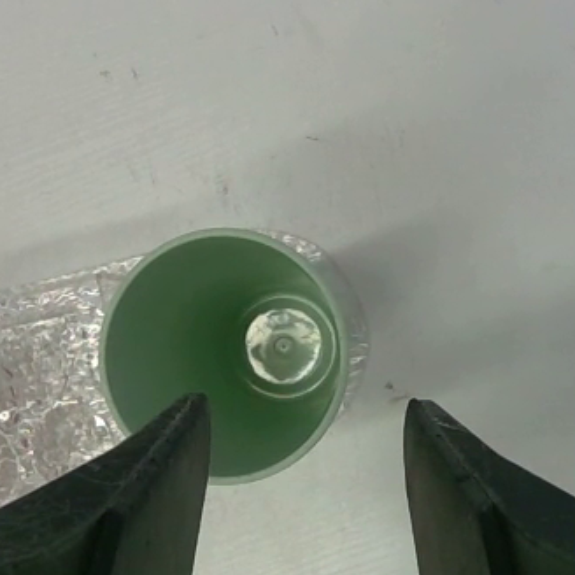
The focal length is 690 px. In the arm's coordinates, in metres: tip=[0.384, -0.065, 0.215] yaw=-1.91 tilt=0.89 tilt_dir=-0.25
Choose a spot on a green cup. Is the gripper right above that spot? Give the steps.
Green cup: pixel (244, 319)
Going straight down, the gripper lands at: (335, 387)
Error right in the image ≈ -0.059 m
Error up in the image ≈ 0.026 m
Image right, in the arm's axes = (cos(yaw), sin(yaw)) = (cos(-1.91), sin(-1.91)) = (-0.333, -0.943)
Image up, in the arm's axes = (-sin(yaw), cos(yaw)) = (0.943, -0.333)
Move = error right × image right + error up × image up = -0.059 × (-0.333, -0.943) + 0.026 × (0.943, -0.333) = (0.044, 0.047) m
New position = tip + move = (0.384, -0.065) + (0.044, 0.047) = (0.428, -0.018) m
Distance to move = √(0.044² + 0.047²) = 0.064 m
Lined up (within 0.02 m)? 0.064 ≥ 0.02, so no
